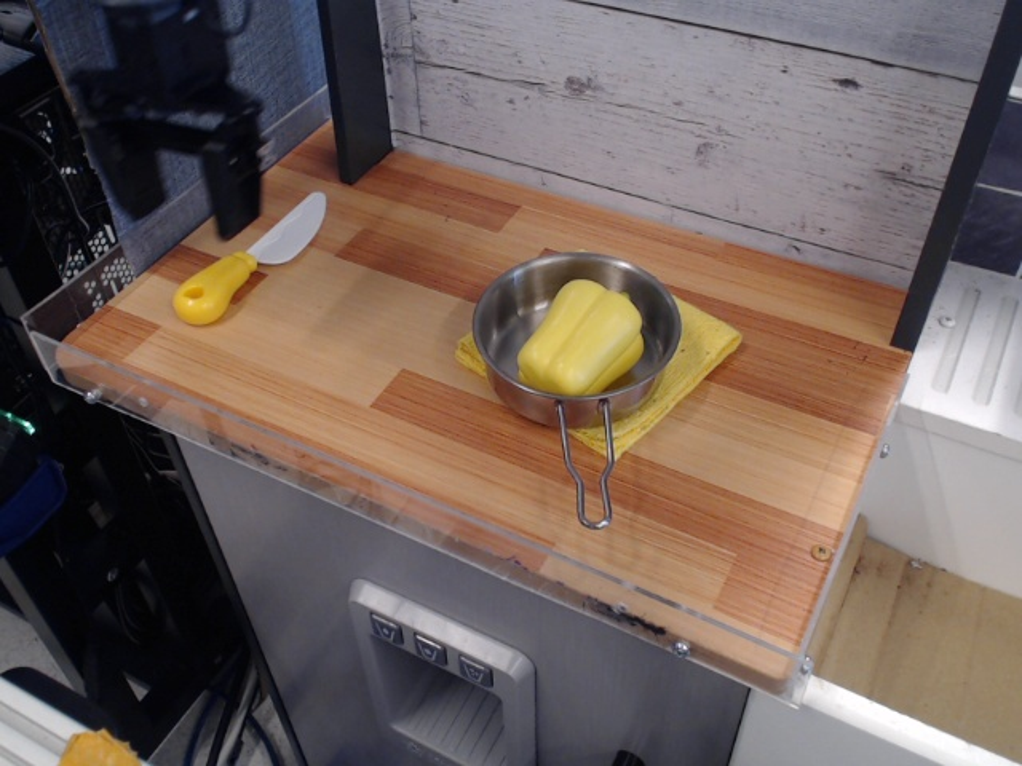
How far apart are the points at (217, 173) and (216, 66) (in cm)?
5.3
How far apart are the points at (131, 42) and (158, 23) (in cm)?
1.7
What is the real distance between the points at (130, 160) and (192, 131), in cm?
4.5
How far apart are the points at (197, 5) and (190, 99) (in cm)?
4.0
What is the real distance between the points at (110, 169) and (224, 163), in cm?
6.9
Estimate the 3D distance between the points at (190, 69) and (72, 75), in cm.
6.3
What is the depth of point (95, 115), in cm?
44.7
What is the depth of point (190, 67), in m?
0.43
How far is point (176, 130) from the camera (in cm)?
44.4
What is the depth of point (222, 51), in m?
0.45
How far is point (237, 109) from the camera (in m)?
0.42
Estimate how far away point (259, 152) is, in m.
0.43
